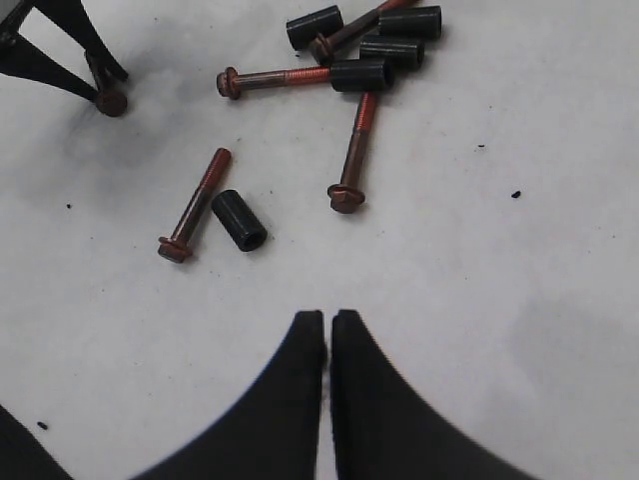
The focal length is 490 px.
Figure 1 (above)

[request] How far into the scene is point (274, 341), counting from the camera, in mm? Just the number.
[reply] 246
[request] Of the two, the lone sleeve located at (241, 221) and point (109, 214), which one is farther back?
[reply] point (109, 214)
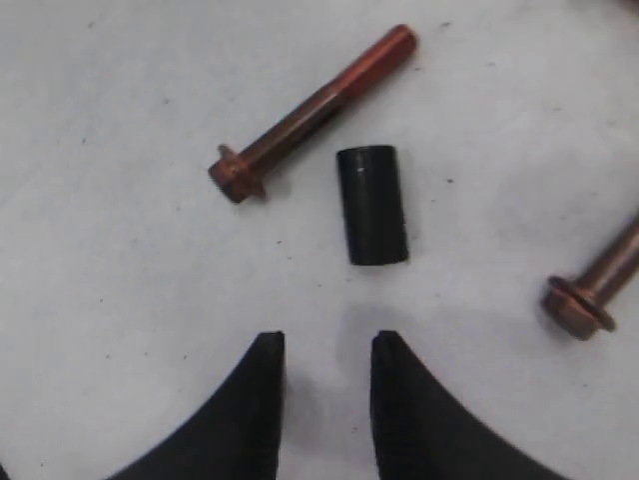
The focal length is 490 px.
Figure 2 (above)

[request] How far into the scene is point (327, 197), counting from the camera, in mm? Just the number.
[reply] 146
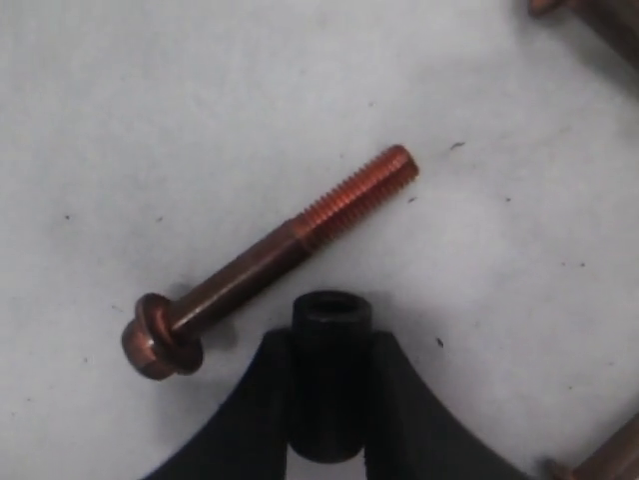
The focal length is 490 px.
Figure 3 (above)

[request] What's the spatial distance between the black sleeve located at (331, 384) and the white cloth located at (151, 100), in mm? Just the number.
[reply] 72
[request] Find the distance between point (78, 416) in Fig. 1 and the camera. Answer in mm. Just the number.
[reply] 265
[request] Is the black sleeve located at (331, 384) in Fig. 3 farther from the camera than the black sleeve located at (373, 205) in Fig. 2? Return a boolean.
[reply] false
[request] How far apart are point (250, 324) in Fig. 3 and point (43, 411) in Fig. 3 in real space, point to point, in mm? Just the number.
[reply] 58
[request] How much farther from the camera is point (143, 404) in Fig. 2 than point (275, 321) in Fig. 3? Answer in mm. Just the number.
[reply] 44
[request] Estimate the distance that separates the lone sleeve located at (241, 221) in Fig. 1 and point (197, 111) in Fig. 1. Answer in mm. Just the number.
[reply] 101
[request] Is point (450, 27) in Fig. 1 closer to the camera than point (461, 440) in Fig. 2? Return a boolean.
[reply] false
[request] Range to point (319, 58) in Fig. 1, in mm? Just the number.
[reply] 294
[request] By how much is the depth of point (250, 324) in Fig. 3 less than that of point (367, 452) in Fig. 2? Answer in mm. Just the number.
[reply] 36
